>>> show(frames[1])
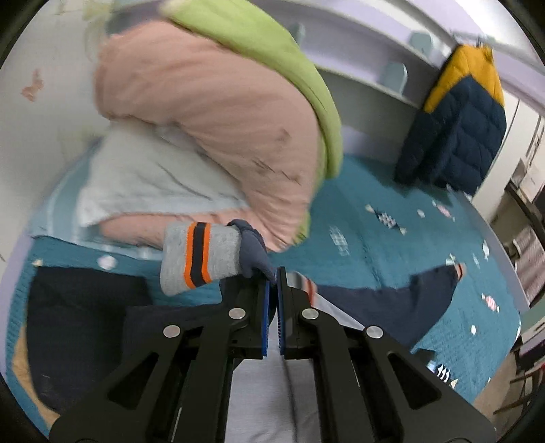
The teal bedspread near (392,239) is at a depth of 23.0 inches.
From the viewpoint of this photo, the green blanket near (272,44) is 10.6 inches away.
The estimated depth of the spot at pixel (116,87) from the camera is 8.9 inches.
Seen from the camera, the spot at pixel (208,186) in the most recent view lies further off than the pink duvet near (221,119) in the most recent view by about 3.0 inches.
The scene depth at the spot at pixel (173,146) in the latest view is 12.4 inches.
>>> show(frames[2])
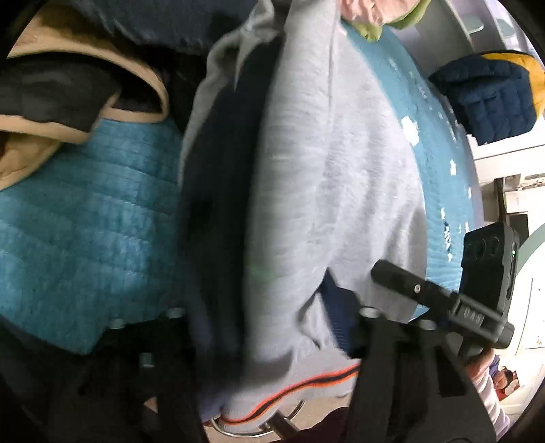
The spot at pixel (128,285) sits 3.4 inches from the camera.
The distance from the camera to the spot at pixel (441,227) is 14.9 inches.
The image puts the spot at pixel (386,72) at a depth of 13.5 inches.
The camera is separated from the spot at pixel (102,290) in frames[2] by 3.1 inches.
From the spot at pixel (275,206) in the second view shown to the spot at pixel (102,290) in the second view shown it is 3.9 inches.
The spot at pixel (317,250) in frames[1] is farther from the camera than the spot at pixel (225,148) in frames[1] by 7.8 inches.
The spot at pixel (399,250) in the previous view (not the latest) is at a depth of 21.8 inches.
